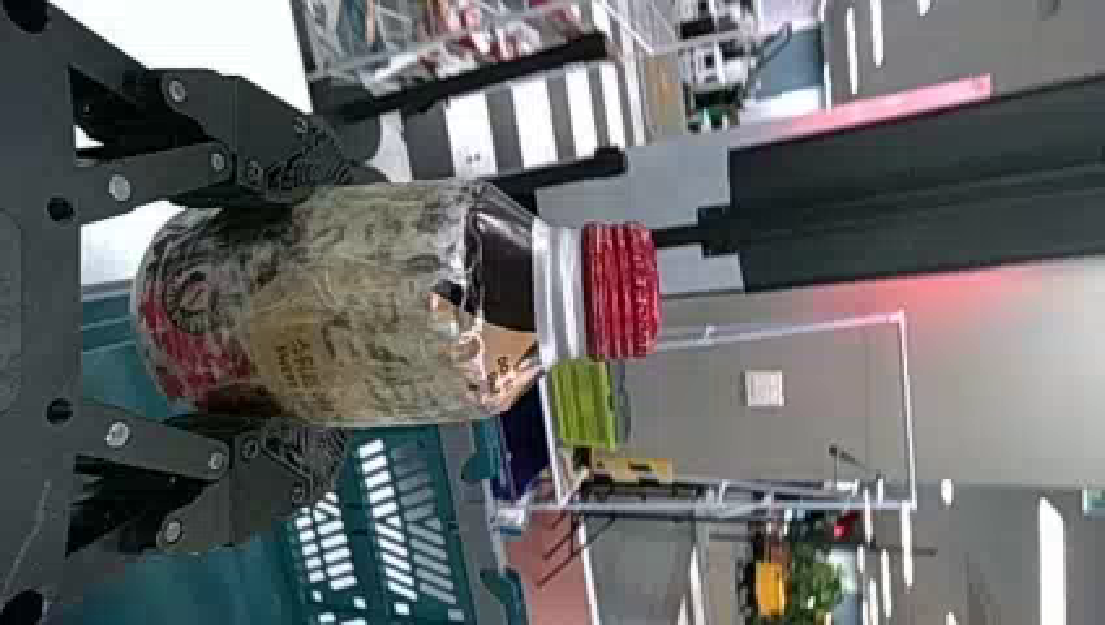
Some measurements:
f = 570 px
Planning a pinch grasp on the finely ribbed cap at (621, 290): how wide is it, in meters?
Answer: Probably around 0.021 meters.
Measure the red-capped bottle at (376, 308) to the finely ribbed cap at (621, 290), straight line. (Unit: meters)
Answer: Close to 0.062 meters.
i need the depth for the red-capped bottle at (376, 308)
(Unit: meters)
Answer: 0.133 meters or so.
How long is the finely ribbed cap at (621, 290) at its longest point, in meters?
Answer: It's about 0.037 meters long.
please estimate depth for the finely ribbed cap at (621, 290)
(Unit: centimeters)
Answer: Approximately 15.0 centimeters.
